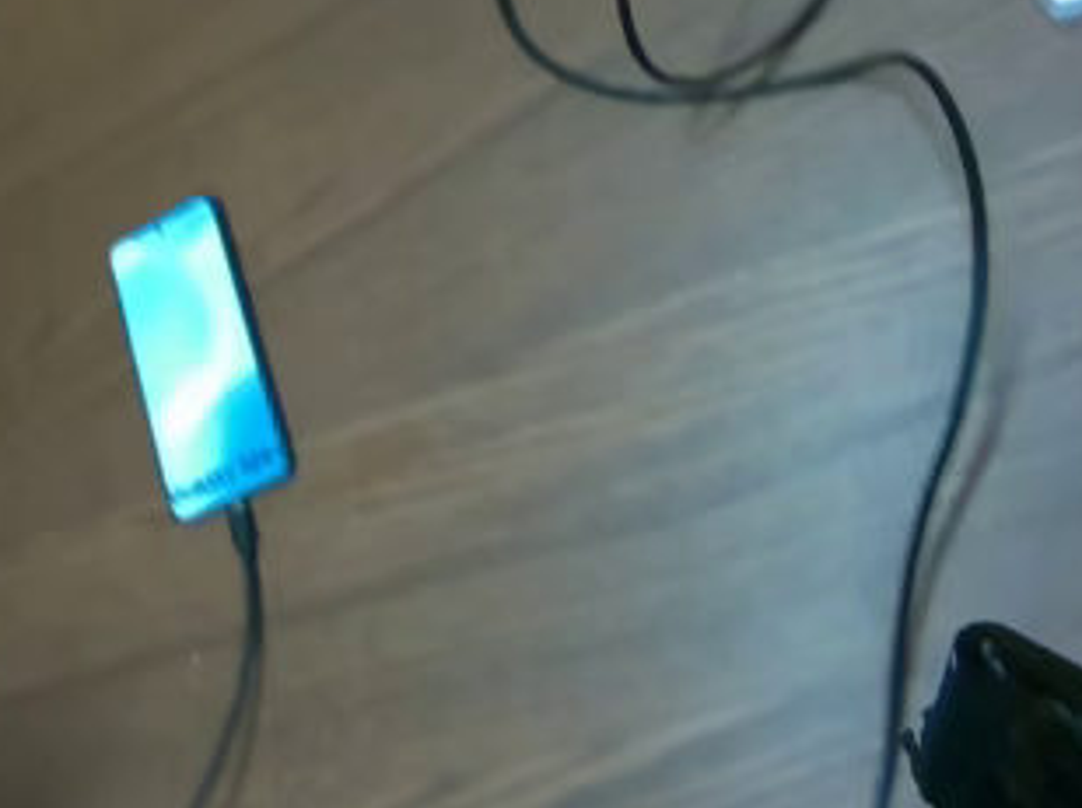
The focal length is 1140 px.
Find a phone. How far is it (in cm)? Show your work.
Pixel: (183, 302)
Opposite edges: (160, 218), (238, 502)
Size in pixels = √((238 - 160)² + (502 - 218)²) = 295 px
Actual size ≈ 15.7 cm
Distance from the camera = focal length × actual size / size in pixels = 1140 × 15.7 / 295 = 60.7 cm
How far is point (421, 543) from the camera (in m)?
0.521
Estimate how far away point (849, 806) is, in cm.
42.1
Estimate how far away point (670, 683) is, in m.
0.458
